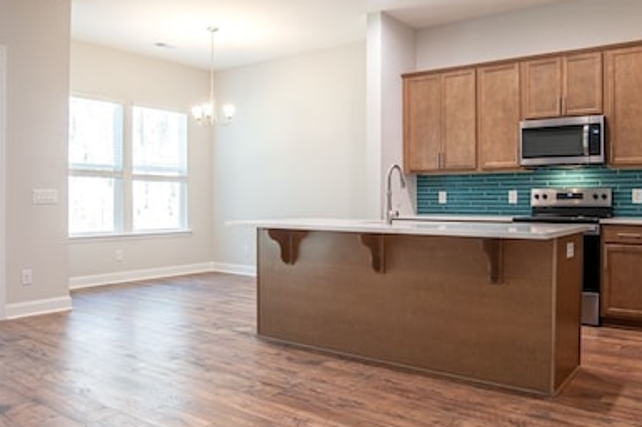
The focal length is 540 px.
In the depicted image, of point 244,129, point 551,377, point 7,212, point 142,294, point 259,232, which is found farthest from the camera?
point 244,129

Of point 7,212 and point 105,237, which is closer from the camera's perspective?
point 7,212

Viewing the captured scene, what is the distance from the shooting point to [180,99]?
26.1 ft

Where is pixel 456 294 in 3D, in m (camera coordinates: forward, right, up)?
(3.21, 0.82, -0.49)

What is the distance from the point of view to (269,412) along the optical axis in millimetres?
2813

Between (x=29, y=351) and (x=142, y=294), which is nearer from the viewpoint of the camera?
(x=29, y=351)

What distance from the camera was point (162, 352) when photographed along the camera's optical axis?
397cm

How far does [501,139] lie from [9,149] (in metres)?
4.65

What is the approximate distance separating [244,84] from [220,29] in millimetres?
1699

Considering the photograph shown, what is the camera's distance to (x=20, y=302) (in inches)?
207

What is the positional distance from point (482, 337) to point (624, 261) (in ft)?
6.84

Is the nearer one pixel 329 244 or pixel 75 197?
pixel 329 244

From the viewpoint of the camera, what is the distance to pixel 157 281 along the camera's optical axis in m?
7.37

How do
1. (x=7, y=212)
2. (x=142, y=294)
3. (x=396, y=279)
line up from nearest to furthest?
(x=396, y=279), (x=7, y=212), (x=142, y=294)

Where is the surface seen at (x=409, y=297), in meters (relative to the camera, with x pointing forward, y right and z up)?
(3.42, 0.57, -0.53)

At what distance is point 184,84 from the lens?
800cm

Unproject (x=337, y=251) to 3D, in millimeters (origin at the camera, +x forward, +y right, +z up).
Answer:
(3789, 127, -259)

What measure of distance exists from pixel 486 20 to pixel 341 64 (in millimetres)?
1971

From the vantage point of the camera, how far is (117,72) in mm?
7232

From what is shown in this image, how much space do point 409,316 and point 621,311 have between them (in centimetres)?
222

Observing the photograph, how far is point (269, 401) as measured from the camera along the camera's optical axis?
2.97 m

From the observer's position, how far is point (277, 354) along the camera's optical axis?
3.85 meters

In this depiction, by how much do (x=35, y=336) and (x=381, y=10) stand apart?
14.2ft
